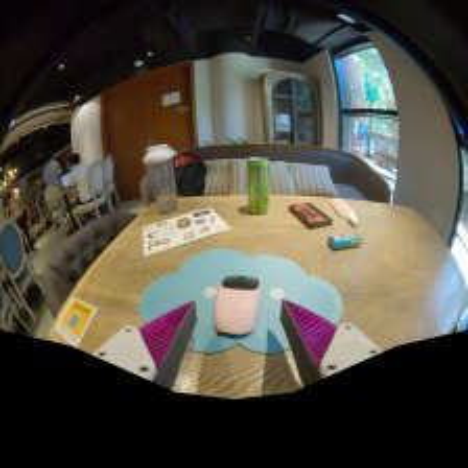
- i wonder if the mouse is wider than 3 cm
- yes
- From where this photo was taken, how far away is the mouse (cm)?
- About 22.7 cm.
